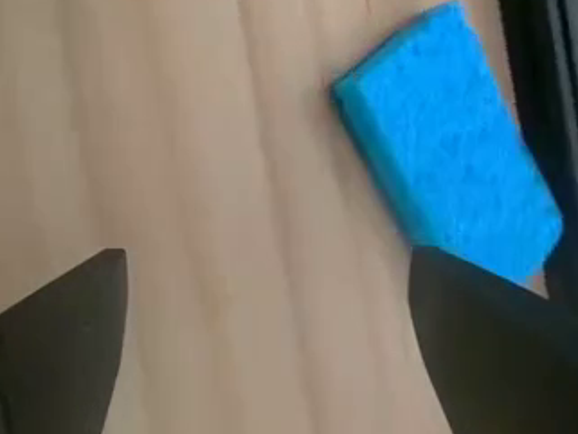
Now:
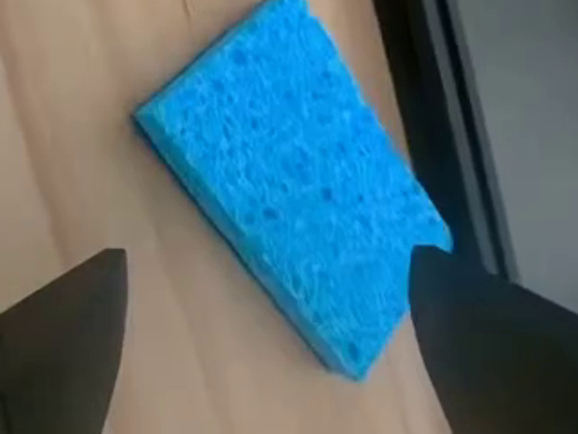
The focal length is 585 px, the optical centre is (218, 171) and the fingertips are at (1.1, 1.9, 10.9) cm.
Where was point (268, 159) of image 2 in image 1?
[432, 134]
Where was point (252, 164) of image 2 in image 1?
[421, 137]
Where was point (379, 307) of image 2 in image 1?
[505, 270]
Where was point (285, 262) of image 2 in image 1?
[440, 219]
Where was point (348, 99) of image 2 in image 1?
[490, 96]
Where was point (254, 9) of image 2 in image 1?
[426, 14]
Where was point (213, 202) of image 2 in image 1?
[389, 163]
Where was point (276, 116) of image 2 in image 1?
[439, 101]
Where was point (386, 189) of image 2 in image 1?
[515, 174]
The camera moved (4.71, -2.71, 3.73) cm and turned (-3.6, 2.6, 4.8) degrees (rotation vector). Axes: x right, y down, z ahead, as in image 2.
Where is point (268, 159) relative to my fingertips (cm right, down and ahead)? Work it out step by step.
Same point in image 1: (432, 134)
Lens distortion: small
With the camera's turn undone = (432, 134) rotated by (3.6, -2.6, -4.8) degrees = (398, 81)
Parallax in x = 398 - 268 = 130 px
Pixels from centre = 398 - 218 = 180 px
Depth = (focal length × move right - pixels from centre × move ahead) / parallax = (585 × 4.71 - 180 × 3.73) / 130 = (2755.35 - 671.4) / 130 = 2083.95 / 130 = 16.0 cm
Right of the camera = (x - centre x) × depth / focal length = (268 - 218) × 16.0 / 585 = 1.4 cm
Down from the camera = (y - centre y) × depth / focal length = (159 - 171) × 16.0 / 585 = -0.3 cm
From the fingertips = (right, down, depth) - fingertips = (1.4, -0.3, 16.0) - (1.1, 1.9, 10.9) = (0.3, -2.2, 5.1) cm
Between the fingers? no
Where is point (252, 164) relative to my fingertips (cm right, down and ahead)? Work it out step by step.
Same point in image 1: (421, 137)
Lens distortion: small
With the camera's turn undone = (421, 137) rotated by (3.6, -2.6, -4.8) degrees = (388, 85)
Parallax in x = 388 - 252 = 136 px
Pixels from centre = 388 - 218 = 170 px
Depth = (focal length × move right - pixels from centre × move ahead) / parallax = (585 × 4.71 - 170 × 3.73) / 136 = (2755.35 - 634.1) / 136 = 2121.25 / 136 = 15.6 cm
Right of the camera = (x - centre x) × depth / focal length = (252 - 218) × 15.6 / 585 = 0.9 cm
Down from the camera = (y - centre y) × depth / focal length = (164 - 171) × 15.6 / 585 = -0.2 cm
From the fingertips = (right, down, depth) - fingertips = (0.9, -0.2, 15.6) - (1.1, 1.9, 10.9) = (-0.2, -2.1, 4.7) cm
Between the fingers? no
